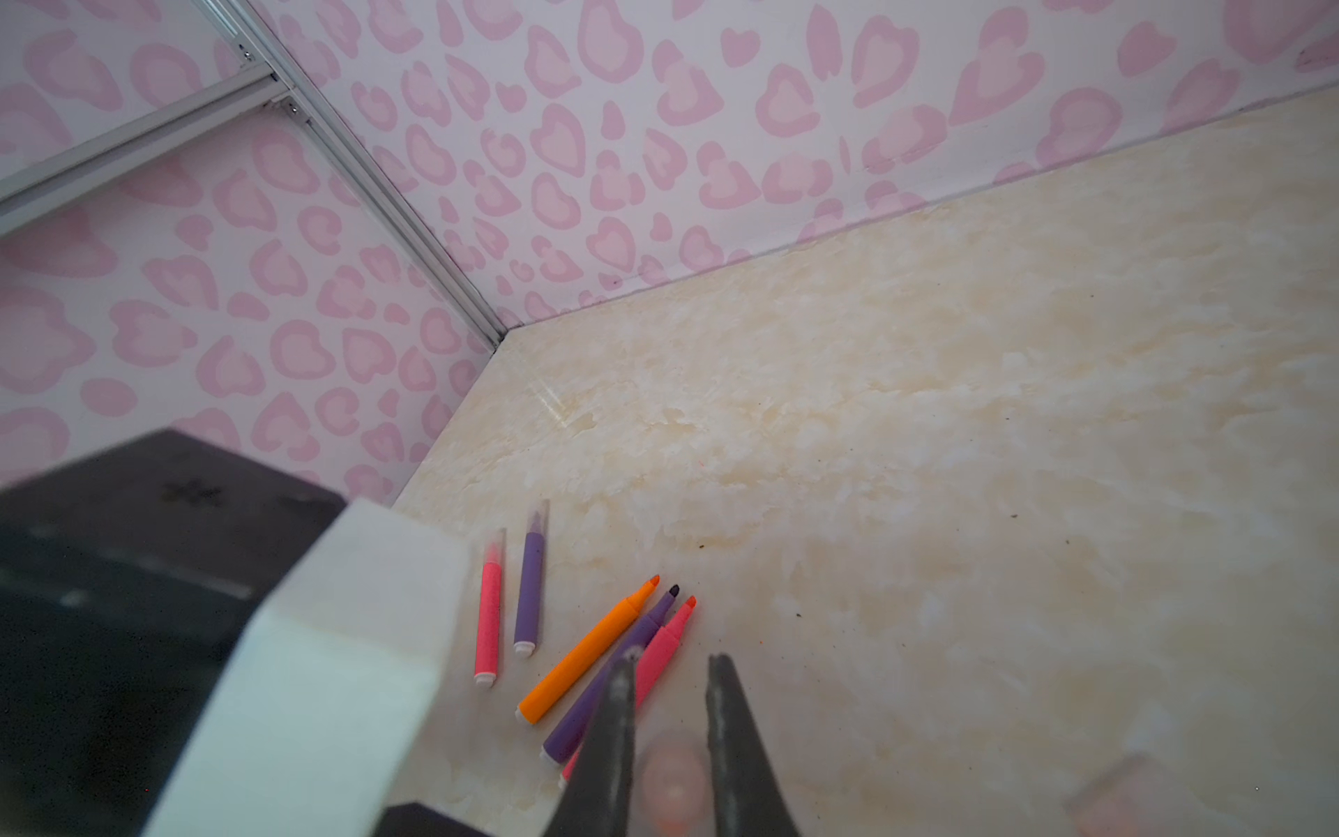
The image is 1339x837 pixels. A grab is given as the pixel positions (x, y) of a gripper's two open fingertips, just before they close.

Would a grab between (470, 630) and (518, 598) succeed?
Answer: Yes

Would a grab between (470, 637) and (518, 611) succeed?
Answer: Yes

